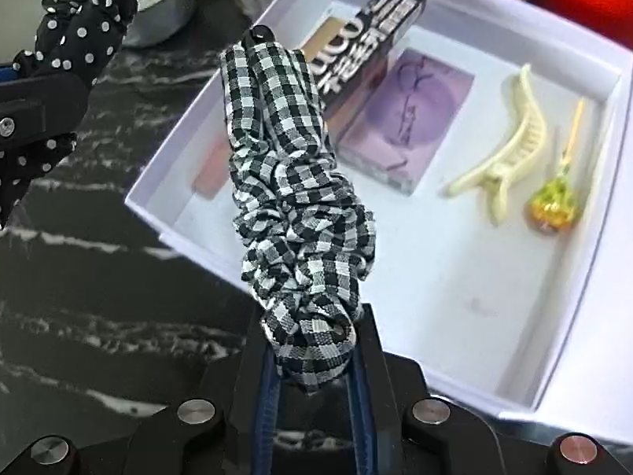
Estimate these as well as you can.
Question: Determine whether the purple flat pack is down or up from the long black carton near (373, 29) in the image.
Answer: down

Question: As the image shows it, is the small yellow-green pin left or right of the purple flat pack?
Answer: right

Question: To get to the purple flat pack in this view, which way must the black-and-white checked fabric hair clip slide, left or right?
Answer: right

